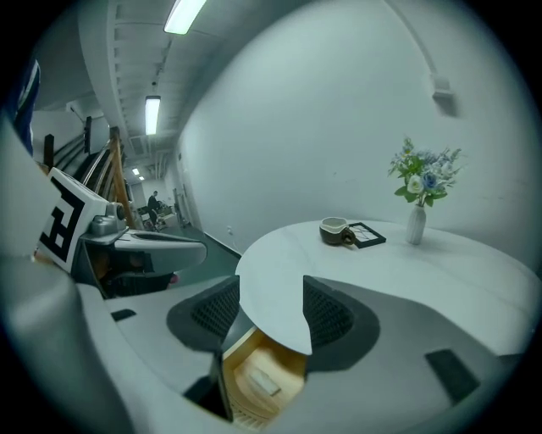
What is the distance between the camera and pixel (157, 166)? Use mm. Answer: around 3094 mm
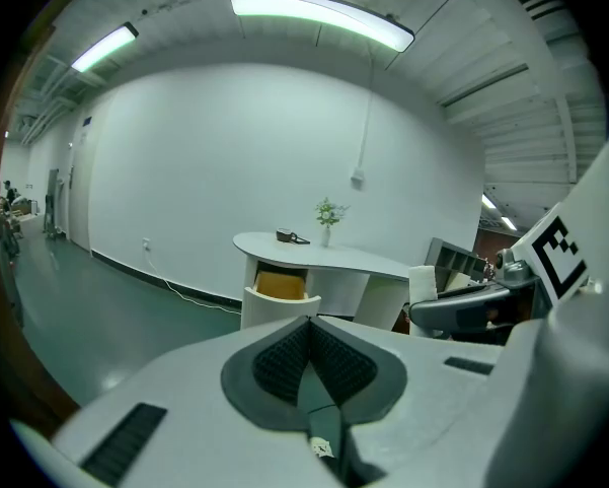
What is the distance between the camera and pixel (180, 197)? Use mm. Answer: around 1016 mm
